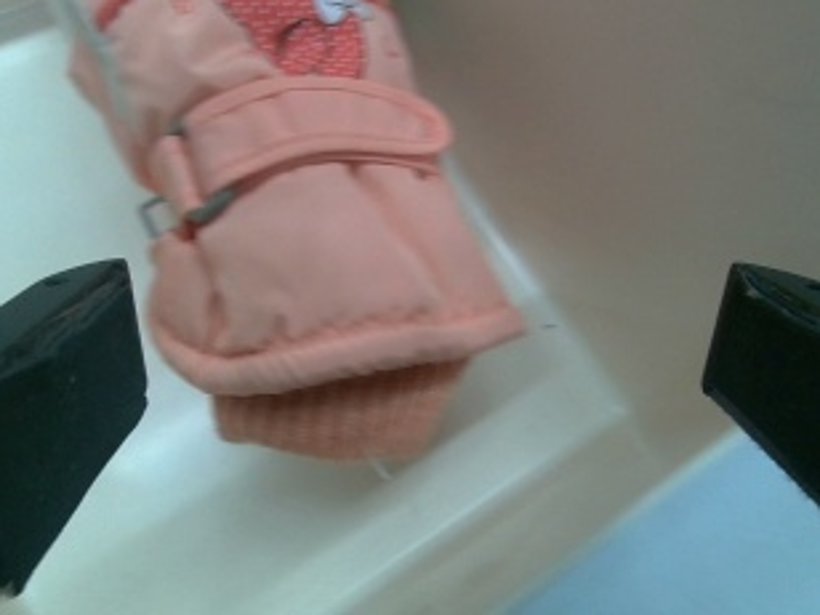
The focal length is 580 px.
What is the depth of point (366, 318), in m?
0.12
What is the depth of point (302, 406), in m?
0.13
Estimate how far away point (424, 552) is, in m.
0.19
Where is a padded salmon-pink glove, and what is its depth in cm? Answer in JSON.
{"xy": [328, 302], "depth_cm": 12.1}
